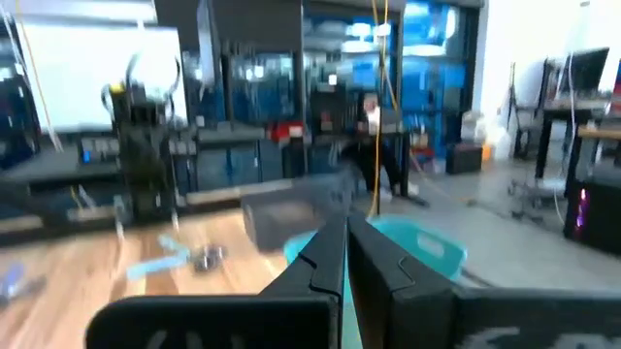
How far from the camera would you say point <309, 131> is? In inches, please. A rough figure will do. The camera is 100 in from point <309, 131>.
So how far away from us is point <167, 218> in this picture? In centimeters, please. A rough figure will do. It's about 70 cm away.
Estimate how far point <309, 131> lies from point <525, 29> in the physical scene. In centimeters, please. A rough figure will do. roughly 403 cm
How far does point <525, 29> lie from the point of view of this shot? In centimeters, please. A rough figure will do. About 449 cm.
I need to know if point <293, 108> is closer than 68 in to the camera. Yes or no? no
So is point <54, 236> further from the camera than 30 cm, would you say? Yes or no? yes
